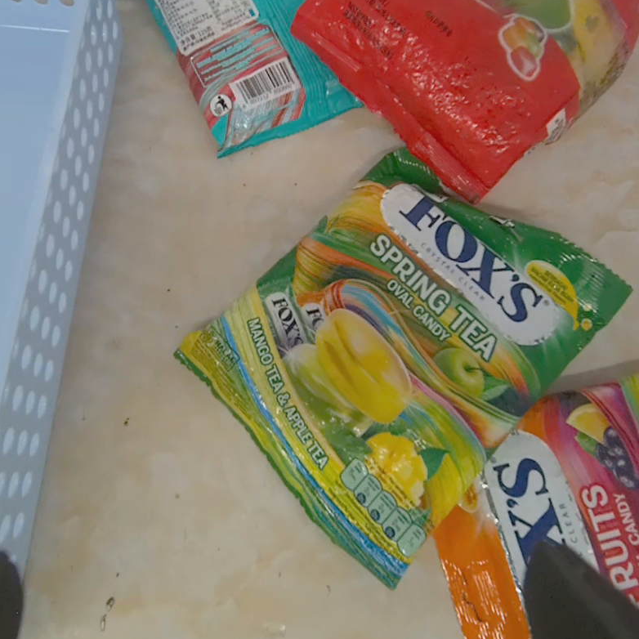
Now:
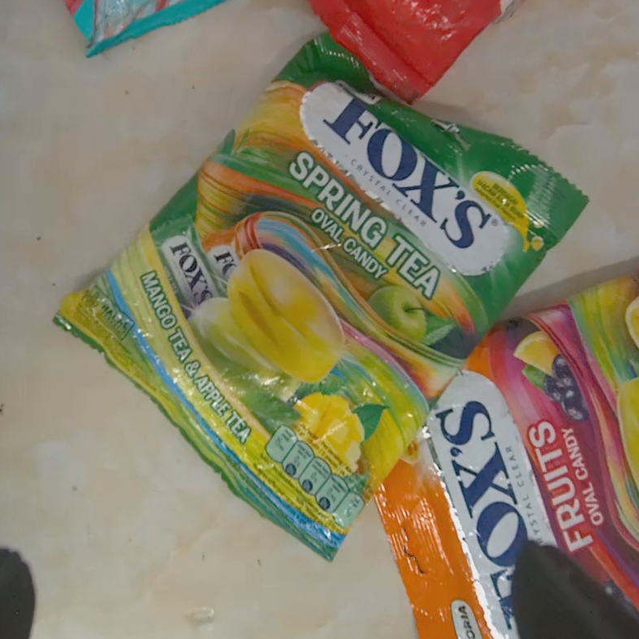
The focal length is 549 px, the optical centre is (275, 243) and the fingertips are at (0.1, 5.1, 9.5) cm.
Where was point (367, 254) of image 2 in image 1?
[433, 320]
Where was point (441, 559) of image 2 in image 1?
[497, 607]
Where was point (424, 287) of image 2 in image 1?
[483, 351]
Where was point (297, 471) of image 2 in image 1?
[367, 501]
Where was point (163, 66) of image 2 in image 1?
[274, 167]
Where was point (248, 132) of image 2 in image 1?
[338, 217]
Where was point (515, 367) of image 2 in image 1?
[568, 433]
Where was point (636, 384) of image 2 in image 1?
out of view
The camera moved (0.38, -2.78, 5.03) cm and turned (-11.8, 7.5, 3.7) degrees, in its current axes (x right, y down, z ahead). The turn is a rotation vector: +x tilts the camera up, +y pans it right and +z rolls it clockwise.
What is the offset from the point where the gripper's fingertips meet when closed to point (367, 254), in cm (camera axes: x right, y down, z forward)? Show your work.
Match in image 1: (433, 320)
Lens distortion: small, but non-square pixels can throw off triangulation
Estimated depth: about 21.4 cm
Right of the camera = (x - centre x) * depth / focal length = (367 - 275) * 21.4 / 549 = 3.6 cm
Down from the camera = (y - centre y) * depth / focal length = (254 - 243) * 21.4 / 549 = 0.4 cm
From the fingertips = (right, down, depth) - fingertips = (3.6, 0.4, 21.4) - (0.1, 5.1, 9.5) = (3.5, -4.7, 11.9) cm
Is that point where the fingertips would close? no
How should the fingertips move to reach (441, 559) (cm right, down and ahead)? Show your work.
Match in image 1: (497, 607)
Lens distortion: small
With the camera's turn undone = (497, 607) rotated by (11.8, -7.5, -3.7) degrees = (416, 441)
Disparity in y = 441 - 559 = -118 px
Pixels from centre = 441 - 243 = 198 px
Depth = (focal length * move down - pixels from centre * move ahead) / disparity = (549 * (-2.78) - 198 * 5.03) / (-118) = (-1526.22 - 995.94) / (-118) = -2522.16 / (-118) = 21.4 cm
Right of the camera: about 6.5 cm
Down from the camera: about 11.4 cm
From the fingertips = (right, down, depth) - fingertips = (6.5, 11.4, 21.4) - (0.1, 5.1, 9.5) = (6.4, 6.3, 11.9) cm
Is that point where the fingertips would close? no
